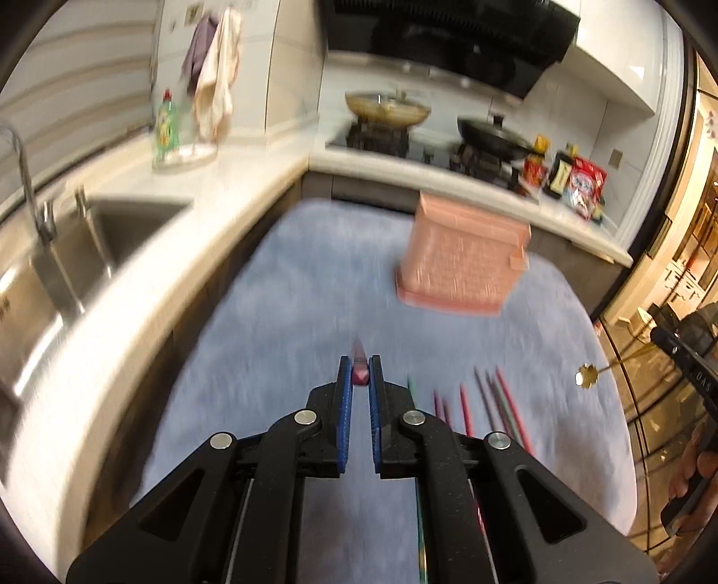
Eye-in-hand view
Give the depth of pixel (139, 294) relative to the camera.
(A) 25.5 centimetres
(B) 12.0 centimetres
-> (A) 25.5 centimetres
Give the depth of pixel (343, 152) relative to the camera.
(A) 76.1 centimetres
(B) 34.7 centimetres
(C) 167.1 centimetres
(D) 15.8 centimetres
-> (A) 76.1 centimetres
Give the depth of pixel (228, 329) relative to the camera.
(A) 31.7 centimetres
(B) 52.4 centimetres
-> (A) 31.7 centimetres
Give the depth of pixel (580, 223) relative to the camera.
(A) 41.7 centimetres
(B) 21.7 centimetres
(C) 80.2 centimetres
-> (C) 80.2 centimetres
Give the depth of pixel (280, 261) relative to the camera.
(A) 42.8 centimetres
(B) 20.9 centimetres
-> (A) 42.8 centimetres
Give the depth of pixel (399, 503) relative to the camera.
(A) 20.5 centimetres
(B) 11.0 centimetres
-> (A) 20.5 centimetres
